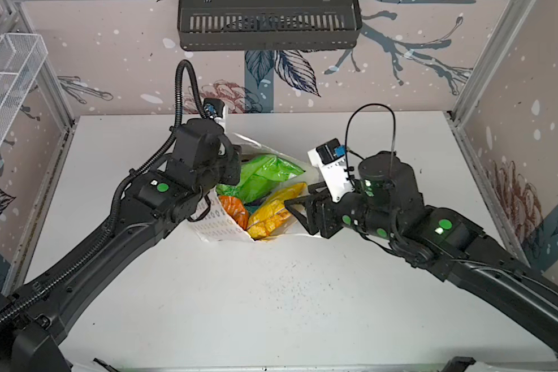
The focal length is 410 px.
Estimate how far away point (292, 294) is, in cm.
89.0
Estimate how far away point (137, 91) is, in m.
1.206
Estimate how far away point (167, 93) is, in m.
1.211
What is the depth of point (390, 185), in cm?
52.7
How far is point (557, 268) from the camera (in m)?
0.901
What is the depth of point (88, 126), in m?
1.235
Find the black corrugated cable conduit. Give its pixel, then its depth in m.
(51, 287), 0.434 m
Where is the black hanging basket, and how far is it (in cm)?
(206, 22), 95.0 cm
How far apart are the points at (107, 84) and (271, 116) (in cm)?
49.3
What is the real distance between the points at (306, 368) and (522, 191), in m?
0.664
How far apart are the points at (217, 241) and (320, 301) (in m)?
0.263
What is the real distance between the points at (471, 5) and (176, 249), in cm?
91.6
